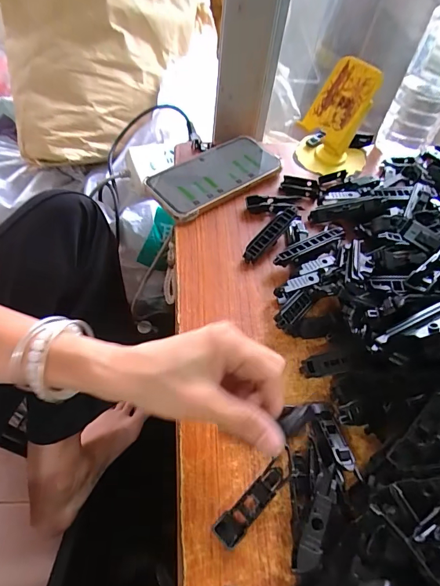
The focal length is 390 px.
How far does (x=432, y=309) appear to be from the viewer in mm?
298

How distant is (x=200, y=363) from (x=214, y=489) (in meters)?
0.110

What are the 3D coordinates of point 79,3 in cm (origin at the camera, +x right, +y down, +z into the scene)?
(-23.4, -48.3, 63.4)

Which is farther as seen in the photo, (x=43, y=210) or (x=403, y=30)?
(x=403, y=30)

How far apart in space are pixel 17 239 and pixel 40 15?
58.2 cm

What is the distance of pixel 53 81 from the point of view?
0.640 meters

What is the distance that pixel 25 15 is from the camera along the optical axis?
0.719m

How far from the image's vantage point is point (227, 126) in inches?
23.25

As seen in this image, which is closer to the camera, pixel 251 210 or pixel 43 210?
pixel 43 210

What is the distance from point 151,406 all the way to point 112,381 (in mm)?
29

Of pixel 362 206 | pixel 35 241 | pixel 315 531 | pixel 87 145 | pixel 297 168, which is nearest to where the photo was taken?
pixel 315 531

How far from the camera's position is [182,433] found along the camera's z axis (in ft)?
0.987

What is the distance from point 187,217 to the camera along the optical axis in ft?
1.433

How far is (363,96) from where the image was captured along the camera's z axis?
45.3 cm

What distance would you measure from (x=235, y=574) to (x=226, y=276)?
247 mm

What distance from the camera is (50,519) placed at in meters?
0.463

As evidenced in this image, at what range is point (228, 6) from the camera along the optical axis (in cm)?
46.9

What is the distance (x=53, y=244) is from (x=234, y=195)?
0.705 feet

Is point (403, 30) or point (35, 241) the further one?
point (403, 30)

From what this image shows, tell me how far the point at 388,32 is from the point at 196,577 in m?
0.663

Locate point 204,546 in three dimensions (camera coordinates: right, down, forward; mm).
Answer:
(-11, 168, 262)

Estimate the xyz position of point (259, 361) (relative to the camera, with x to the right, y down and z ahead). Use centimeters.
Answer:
(2.4, 4.2, 24.2)

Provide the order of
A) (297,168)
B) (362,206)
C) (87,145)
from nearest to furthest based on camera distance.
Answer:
(362,206) < (297,168) < (87,145)
